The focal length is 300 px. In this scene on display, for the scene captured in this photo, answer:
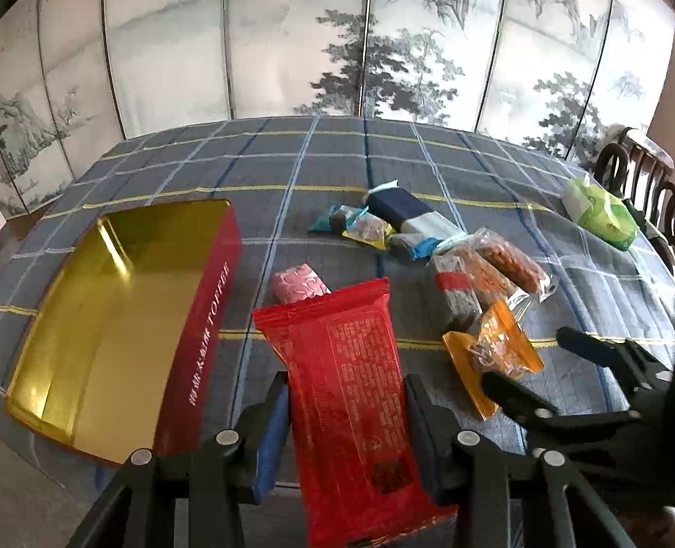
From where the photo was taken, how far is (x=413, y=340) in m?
0.219

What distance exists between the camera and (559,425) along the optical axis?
3.78 inches

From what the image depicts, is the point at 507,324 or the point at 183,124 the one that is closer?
the point at 507,324

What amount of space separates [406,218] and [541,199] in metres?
0.300

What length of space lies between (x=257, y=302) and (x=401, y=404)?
17.0 centimetres

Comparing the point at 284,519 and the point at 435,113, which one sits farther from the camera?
the point at 435,113

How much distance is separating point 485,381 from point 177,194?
41.8cm

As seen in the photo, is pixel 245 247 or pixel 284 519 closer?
pixel 284 519

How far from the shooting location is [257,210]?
1.101 ft

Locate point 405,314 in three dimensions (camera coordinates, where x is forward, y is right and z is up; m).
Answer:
(0.237, 0.055, -0.032)

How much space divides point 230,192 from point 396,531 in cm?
38.9

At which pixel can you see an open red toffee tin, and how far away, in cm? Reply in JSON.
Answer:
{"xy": [107, 325], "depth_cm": 22.2}

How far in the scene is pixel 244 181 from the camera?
1.271ft

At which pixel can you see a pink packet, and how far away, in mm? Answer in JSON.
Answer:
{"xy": [299, 283], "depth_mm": 226}

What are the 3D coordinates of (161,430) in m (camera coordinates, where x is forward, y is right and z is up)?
(0.121, -0.093, -0.078)

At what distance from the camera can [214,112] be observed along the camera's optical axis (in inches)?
39.31

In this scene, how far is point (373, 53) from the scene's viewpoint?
0.830 m

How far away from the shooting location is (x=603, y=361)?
144 mm

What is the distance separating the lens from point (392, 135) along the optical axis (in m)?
0.528

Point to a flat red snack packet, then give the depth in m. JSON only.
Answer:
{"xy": [346, 393], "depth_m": 0.105}
